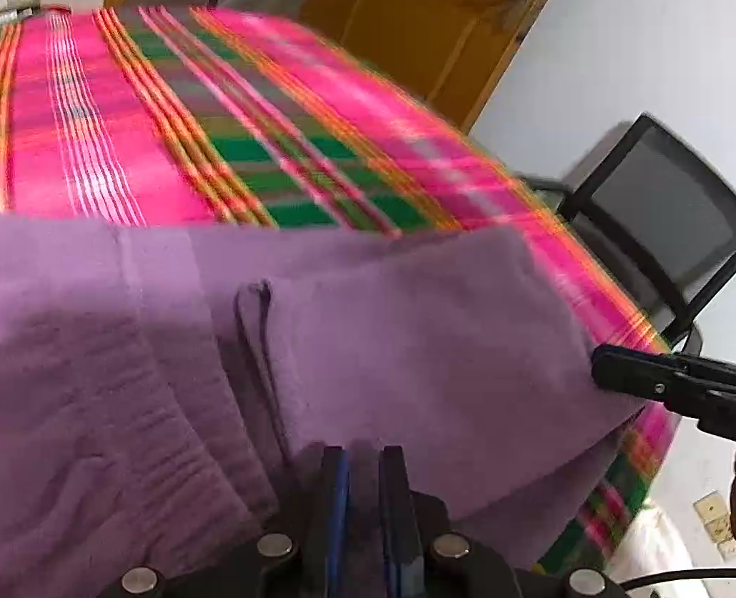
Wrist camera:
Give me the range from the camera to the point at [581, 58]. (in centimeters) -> 96.8 cm
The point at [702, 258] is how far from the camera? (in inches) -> 32.9 in
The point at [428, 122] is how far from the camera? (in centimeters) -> 44.6 cm
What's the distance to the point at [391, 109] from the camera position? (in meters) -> 0.432 m
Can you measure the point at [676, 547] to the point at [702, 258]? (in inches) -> 27.8 in
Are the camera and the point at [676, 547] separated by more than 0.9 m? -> No
